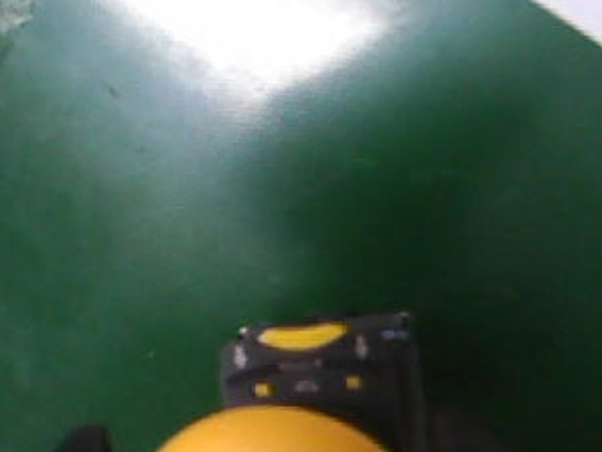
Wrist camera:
What's the camera depth reading for the point at (x=208, y=336)? Roughly is fine. About 198 mm.
What's the camera depth reading for the point at (x=38, y=219)? Roughly is fine. About 197 mm.
What's the camera depth reading for the point at (x=517, y=292)? Roughly is fine. About 194 mm.
